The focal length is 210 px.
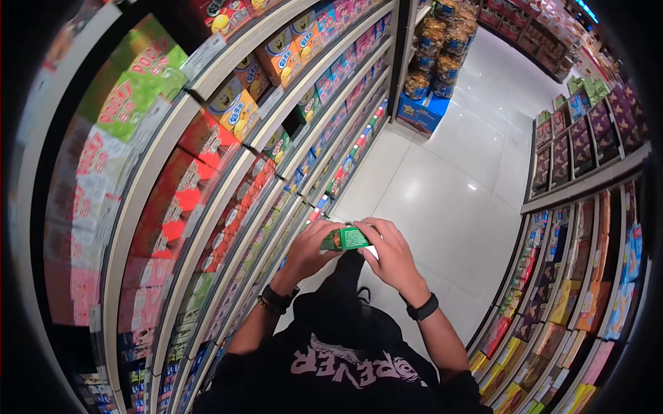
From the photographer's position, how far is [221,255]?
1.948 ft

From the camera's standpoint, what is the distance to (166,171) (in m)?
0.302

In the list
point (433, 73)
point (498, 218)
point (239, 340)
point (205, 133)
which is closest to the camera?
point (239, 340)

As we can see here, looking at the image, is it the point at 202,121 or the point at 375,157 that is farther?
the point at 375,157

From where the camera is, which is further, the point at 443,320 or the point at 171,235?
the point at 171,235

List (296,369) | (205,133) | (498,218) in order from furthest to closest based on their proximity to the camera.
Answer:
(498,218), (205,133), (296,369)

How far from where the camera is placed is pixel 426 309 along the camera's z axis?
0.325m

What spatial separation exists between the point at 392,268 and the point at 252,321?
28.1 cm

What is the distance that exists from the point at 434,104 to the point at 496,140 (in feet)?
2.388

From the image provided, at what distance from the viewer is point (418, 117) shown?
1276 mm

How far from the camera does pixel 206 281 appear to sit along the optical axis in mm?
572

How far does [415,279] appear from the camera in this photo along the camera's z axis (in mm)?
337

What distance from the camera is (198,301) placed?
0.565 m

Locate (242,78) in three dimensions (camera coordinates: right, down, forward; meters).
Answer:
(-0.210, -0.298, 0.397)

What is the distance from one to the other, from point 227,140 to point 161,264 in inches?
13.48

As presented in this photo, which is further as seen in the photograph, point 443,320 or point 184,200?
point 184,200

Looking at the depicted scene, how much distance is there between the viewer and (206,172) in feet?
1.328

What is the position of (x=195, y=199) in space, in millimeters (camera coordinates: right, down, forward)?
(-306, -15, 402)

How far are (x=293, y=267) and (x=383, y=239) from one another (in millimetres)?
179

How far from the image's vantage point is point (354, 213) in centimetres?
146.1

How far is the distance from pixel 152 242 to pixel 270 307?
0.975 ft

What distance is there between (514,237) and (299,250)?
64.81 inches

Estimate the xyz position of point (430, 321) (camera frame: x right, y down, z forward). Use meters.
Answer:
(0.178, 0.213, 0.319)
